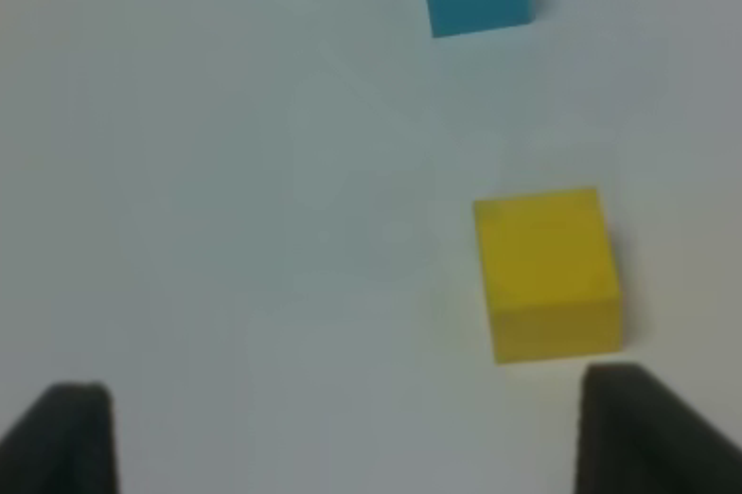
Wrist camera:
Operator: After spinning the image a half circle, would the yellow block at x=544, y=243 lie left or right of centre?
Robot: left
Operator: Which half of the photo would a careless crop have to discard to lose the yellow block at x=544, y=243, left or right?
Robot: right
